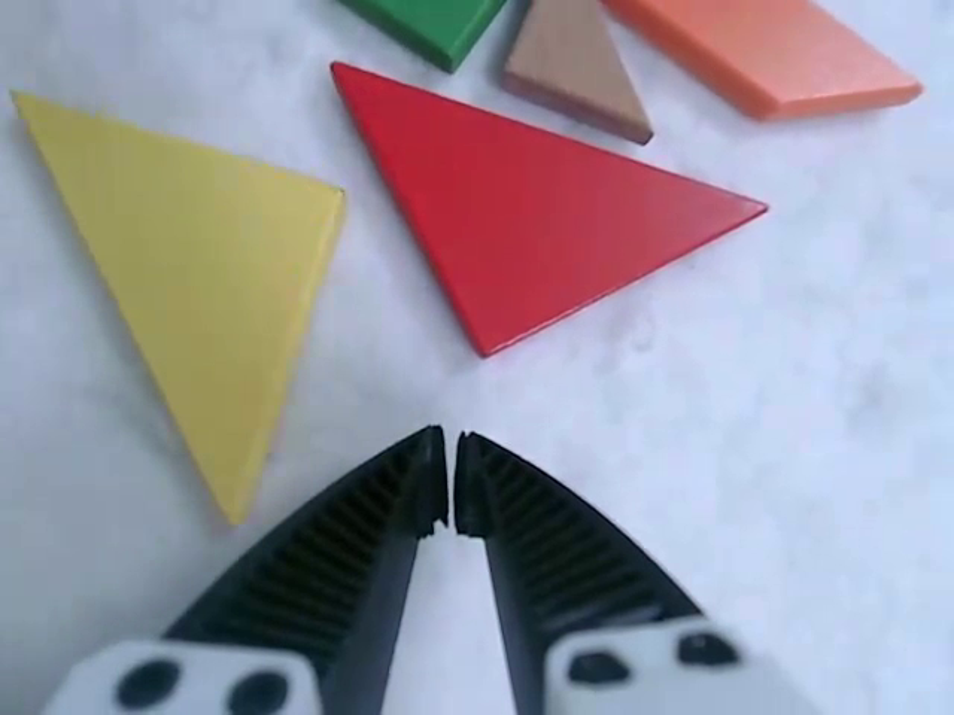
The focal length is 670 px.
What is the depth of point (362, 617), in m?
0.086
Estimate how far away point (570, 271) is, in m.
0.133
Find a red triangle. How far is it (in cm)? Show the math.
Location: (537, 224)
Edges: (478, 351), (551, 132)
Apparent size = sqrt((551 - 478)^2 + (351 - 132)^2) = 231 px
True size ≈ 4.7 cm
Distance = focal length * true size / apparent size = 670 * 4.7 / 231 = 13.6 cm
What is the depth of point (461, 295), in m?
0.131
